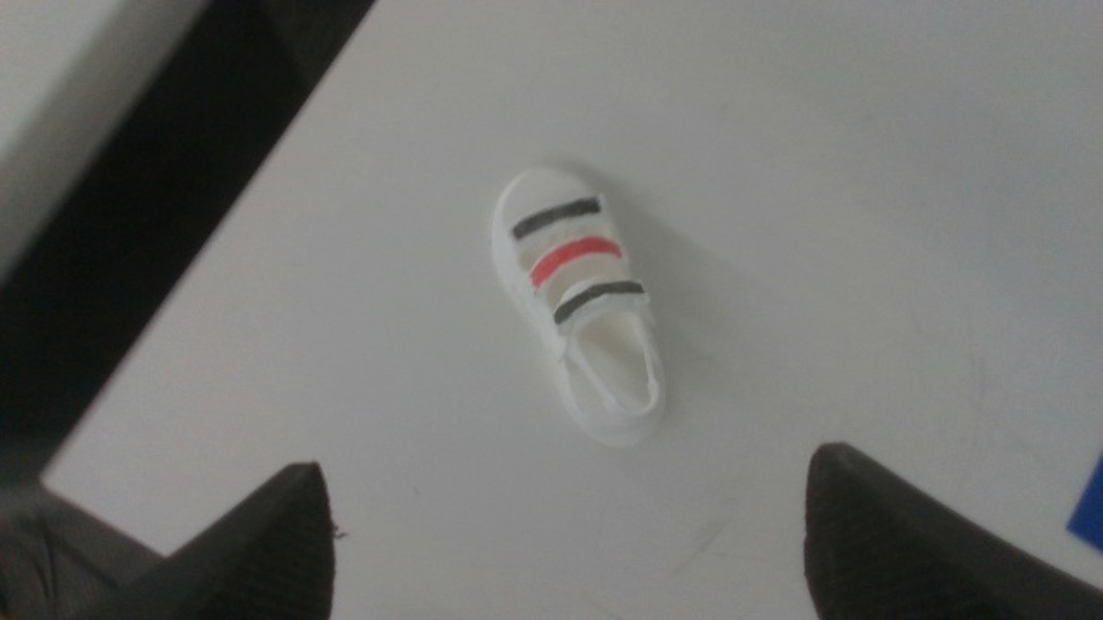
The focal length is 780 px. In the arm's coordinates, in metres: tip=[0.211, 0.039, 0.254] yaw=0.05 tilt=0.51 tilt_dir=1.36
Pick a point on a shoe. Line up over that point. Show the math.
Shoe: pixel (578, 302)
Going straight down, the gripper lands at: (492, 448)
Error right in the image: about 0.032 m
Error up in the image: about 0.059 m
Image right, in the arm's axes = (cos(yaw), sin(yaw)) = (cos(0.05), sin(0.05)) = (0.999, 0.050)
Image up, in the arm's axes = (-sin(yaw), cos(yaw)) = (-0.050, 0.999)
Move = error right * image right + error up * image up = 0.032 * (0.999, 0.050) + 0.059 * (-0.050, 0.999) = (0.029, 0.061) m
New position = tip + move = (0.211, 0.039) + (0.029, 0.061) = (0.240, 0.100) m
Distance to move = sqrt(0.029^2 + 0.061^2) = 0.068 m
Already lined up (within 0.02 m)? 0.068 >= 0.02, so no
